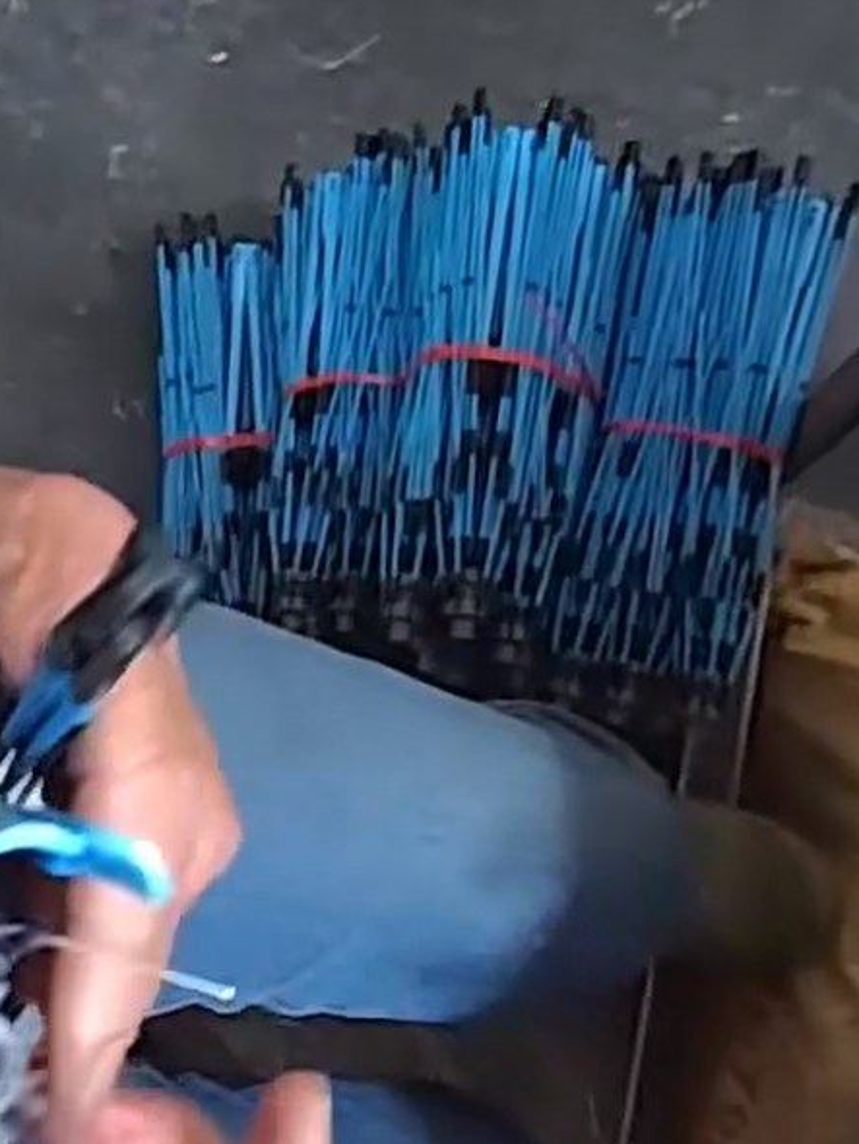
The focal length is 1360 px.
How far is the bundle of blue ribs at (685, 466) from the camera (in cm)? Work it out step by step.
Endpoints: (759, 155), (629, 707)
Physical size ≈ 31.2 cm
Apparent size = √((759 - 629)² + (707 - 155)²) = 567 px
Depth = focal length × physical size / apparent size = 1360 × 31.2 / 567 = 74.8 cm
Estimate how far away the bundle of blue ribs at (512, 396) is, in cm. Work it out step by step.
Endpoints: (512, 122), (512, 686)
Physical size ≈ 32.2 cm
Apparent size = 686 - 122 = 564 px
Depth = focal length × physical size / apparent size = 1360 × 32.2 / 564 = 77.6 cm
